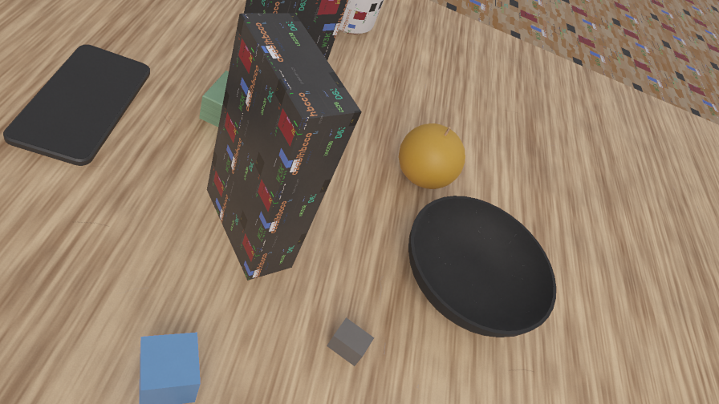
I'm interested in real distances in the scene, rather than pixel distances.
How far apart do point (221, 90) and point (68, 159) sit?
0.147 metres

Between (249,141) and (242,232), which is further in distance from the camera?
(242,232)

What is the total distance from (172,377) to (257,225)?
114 millimetres

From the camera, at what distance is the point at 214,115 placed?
1.649 feet

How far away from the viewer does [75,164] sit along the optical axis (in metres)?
0.433

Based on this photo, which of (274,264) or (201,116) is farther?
(201,116)

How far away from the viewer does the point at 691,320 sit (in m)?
0.567

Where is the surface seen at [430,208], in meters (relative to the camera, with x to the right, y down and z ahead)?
(0.065, 0.006, 0.486)

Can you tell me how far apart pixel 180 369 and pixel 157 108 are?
0.272m

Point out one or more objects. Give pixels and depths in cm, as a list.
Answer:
- phone (79,106): 46.3 cm
- block (169,369): 32.7 cm
- bowl (481,267): 50.8 cm

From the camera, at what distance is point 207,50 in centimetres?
57.9

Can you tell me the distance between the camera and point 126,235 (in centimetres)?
41.1

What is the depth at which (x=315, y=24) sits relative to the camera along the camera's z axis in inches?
20.33

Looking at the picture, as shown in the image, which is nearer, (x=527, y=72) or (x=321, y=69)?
(x=321, y=69)

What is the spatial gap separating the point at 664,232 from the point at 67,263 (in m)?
0.644

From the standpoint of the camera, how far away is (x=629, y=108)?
0.826 m

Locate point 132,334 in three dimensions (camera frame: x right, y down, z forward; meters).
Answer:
(-0.157, 0.092, 0.367)

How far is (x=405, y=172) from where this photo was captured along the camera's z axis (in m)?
0.535
